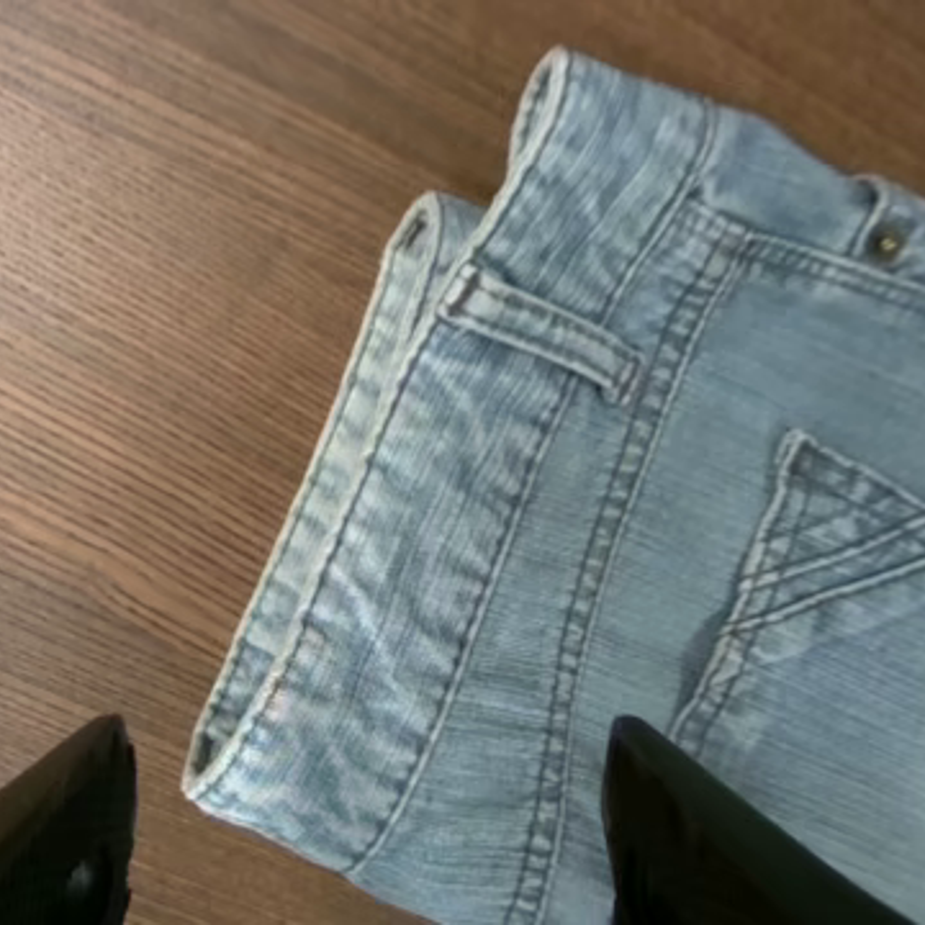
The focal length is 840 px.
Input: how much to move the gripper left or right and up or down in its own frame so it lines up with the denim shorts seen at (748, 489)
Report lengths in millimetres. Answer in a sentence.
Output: It's 93 mm to the right and 24 mm down.
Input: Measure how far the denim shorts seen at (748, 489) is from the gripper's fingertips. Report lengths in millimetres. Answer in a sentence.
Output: That's about 148 mm.
